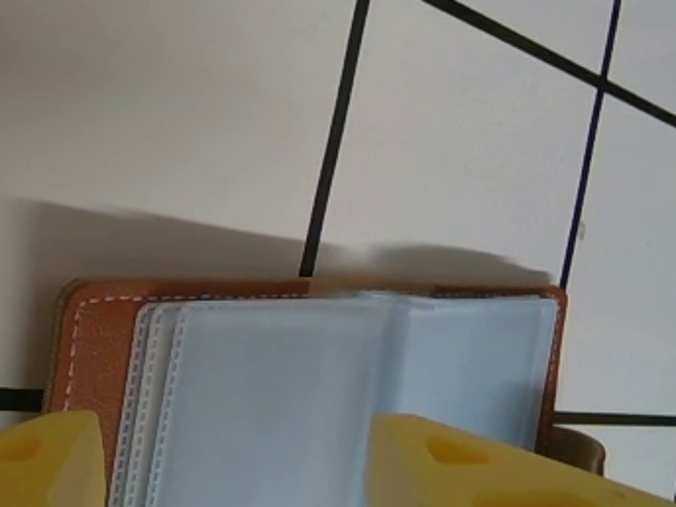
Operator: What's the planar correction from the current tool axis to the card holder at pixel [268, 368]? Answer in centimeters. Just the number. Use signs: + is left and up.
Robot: -0.7, -3.6
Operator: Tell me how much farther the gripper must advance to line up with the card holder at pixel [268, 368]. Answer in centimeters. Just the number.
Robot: 5.6
